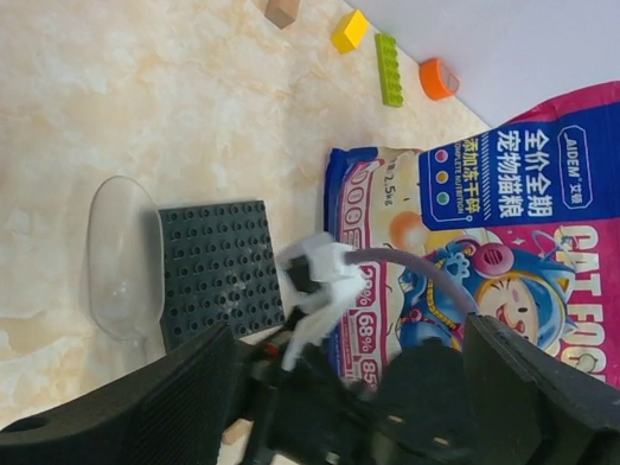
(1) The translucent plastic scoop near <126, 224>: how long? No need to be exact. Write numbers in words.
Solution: one hundred thirty-five millimetres
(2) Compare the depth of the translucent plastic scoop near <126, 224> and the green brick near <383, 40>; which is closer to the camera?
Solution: the translucent plastic scoop
